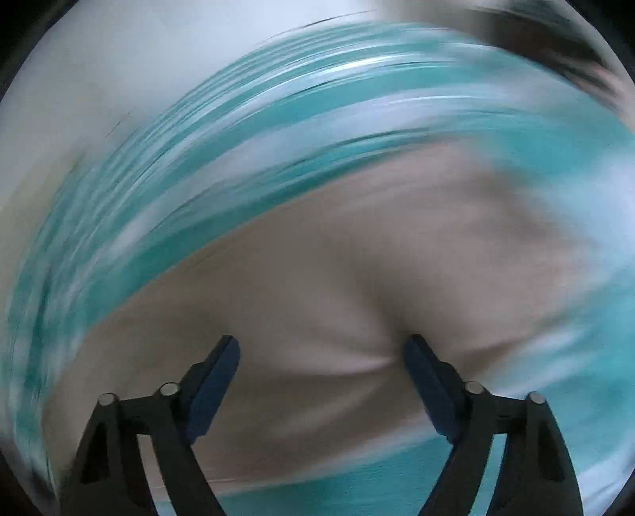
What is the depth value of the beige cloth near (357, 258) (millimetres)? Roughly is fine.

123mm

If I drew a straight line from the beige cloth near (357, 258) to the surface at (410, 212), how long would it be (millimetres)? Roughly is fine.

39mm

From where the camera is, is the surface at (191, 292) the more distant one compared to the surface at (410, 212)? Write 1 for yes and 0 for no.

1

